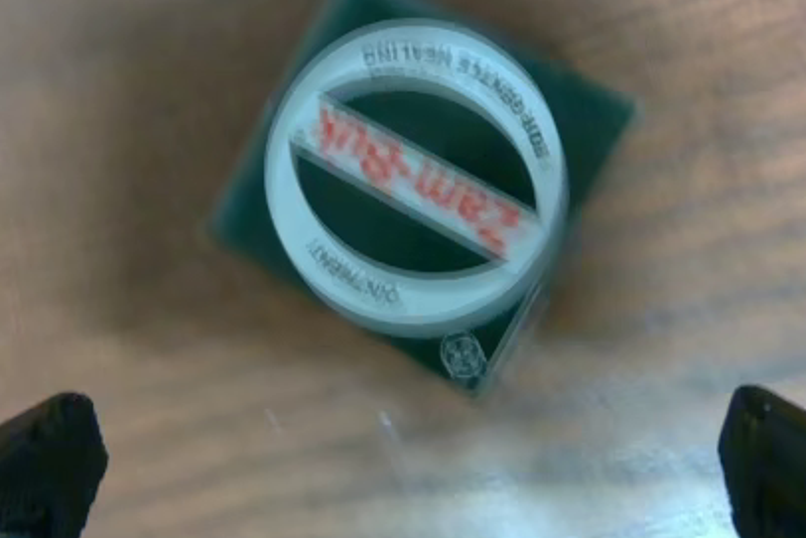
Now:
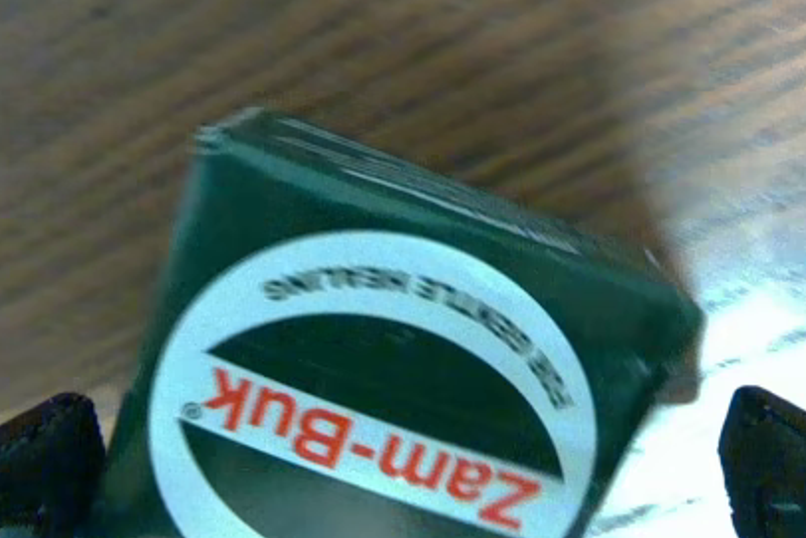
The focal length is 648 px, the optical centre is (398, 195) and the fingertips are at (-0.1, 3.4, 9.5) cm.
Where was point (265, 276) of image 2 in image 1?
[363, 49]
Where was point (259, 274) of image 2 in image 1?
[360, 48]
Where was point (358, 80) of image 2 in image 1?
out of view
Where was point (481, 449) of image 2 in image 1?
[483, 179]
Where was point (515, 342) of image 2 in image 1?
[514, 106]
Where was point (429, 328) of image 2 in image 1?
[460, 90]
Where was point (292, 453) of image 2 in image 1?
[360, 171]
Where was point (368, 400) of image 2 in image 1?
[413, 134]
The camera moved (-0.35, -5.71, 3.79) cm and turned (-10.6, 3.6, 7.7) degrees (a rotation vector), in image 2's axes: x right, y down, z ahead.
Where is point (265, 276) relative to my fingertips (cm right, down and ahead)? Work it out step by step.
Same point in image 1: (363, 49)
Lens distortion: small
Corrected for the turn = (363, 49) rotated by (10.6, -3.6, -7.7) degrees = (290, -76)
Disparity in y = -76 - 276 = -352 px
Pixels from centre = -76 - 195 = -271 px
Depth = (focal length * move down - pixels from centre * move ahead) / disparity = (648 * (-5.71) - (-271) * 3.79) / (-352) = (-3700.08 - (-1027.09)) / (-352) = -2672.99 / (-352) = 7.6 cm
Right of the camera = (x - centre x) * depth / focal length = (265 - 398) * 7.6 / 648 = -1.6 cm
Down from the camera = (y - centre y) * depth / focal length = (276 - 195) * 7.6 / 648 = 1.0 cm
Offset = (right, down, depth) - fingertips = (-1.6, 1.0, 7.6) - (-0.1, 3.4, 9.5) = (-1.5, -2.4, -1.9) cm
Between the fingers? no
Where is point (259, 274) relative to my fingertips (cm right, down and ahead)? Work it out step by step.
Same point in image 1: (360, 48)
Lens distortion: small
Corrected for the turn = (360, 48) rotated by (10.6, -3.6, -7.7) degrees = (286, -76)
Disparity in y = -76 - 274 = -350 px
Pixels from centre = -76 - 195 = -271 px
Depth = (focal length * move down - pixels from centre * move ahead) / disparity = (648 * (-5.71) - (-271) * 3.79) / (-350) = (-3700.08 - (-1027.09)) / (-350) = -2672.99 / (-350) = 7.6 cm
Right of the camera = (x - centre x) * depth / focal length = (259 - 398) * 7.6 / 648 = -1.6 cm
Down from the camera = (y - centre y) * depth / focal length = (274 - 195) * 7.6 / 648 = 0.9 cm
Offset = (right, down, depth) - fingertips = (-1.6, 0.9, 7.6) - (-0.1, 3.4, 9.5) = (-1.5, -2.5, -1.9) cm
Between the fingers? no
